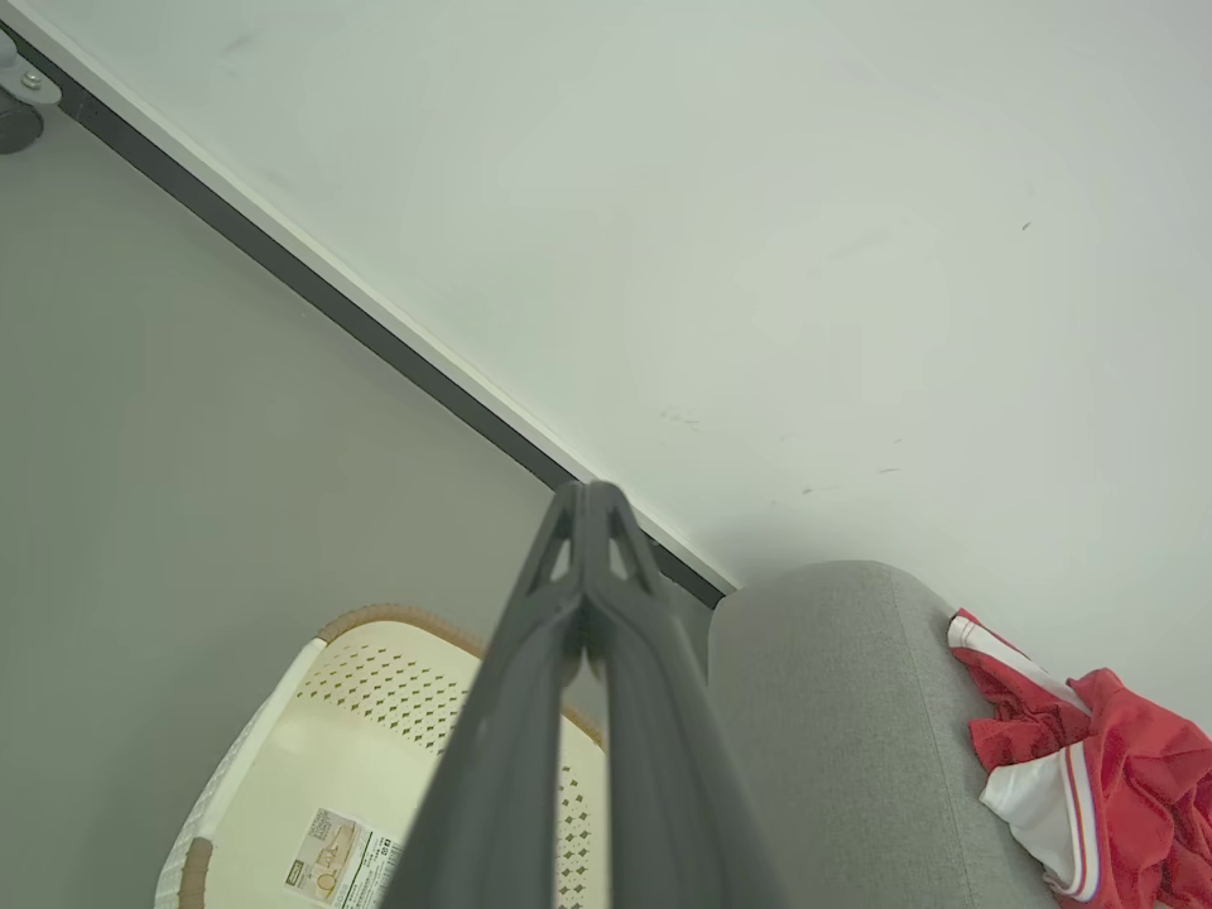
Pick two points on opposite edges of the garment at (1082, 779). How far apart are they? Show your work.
Actual size: about 15.6 cm
Edges: (1013, 832), (1171, 712)
Size in pixels = sqrt((1171 - 1013)^2 + (832 - 712)^2) = 198 px
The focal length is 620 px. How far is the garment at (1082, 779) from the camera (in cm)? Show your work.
Distance = focal length * actual size / size in pixels = 620 * 15.6 / 198 = 48.8 cm
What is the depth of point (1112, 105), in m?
0.479
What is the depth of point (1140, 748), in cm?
45.9
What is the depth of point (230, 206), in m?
0.649
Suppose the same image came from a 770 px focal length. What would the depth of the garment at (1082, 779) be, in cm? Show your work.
Distance = focal length * actual size / size in pixels = 770 * 15.6 / 198 = 60.7 cm
